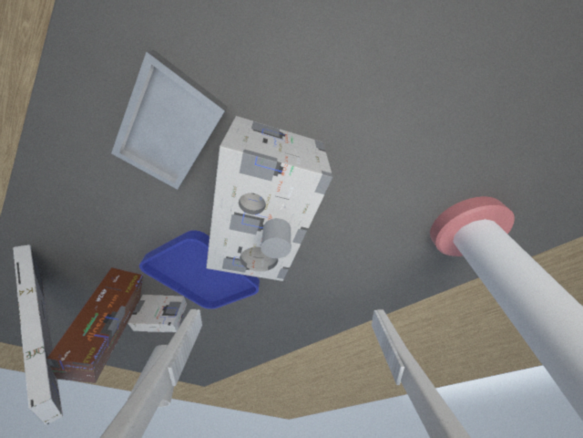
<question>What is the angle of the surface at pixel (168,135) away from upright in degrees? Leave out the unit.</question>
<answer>90</answer>
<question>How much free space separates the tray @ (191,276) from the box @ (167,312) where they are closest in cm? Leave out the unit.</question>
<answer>2.4</answer>
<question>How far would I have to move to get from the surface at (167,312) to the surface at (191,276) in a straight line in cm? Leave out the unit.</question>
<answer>8.3</answer>
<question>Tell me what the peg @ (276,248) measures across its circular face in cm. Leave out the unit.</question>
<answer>2.6</answer>
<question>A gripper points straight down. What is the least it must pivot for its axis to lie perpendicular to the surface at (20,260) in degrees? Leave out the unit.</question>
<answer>90</answer>
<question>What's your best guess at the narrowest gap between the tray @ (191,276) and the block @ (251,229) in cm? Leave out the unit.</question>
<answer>2.6</answer>
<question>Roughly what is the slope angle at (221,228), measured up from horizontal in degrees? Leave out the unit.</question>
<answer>0</answer>
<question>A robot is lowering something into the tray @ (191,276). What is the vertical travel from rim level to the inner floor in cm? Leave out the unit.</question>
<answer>1.2</answer>
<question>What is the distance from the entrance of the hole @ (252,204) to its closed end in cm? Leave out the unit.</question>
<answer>2.1</answer>
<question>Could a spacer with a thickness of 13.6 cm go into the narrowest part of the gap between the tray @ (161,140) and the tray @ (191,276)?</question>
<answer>no</answer>
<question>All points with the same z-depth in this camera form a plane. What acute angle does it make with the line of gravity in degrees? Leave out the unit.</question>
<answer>49</answer>
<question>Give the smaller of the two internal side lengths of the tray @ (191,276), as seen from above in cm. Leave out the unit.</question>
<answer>11.3</answer>
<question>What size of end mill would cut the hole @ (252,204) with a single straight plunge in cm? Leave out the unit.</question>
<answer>2.4</answer>
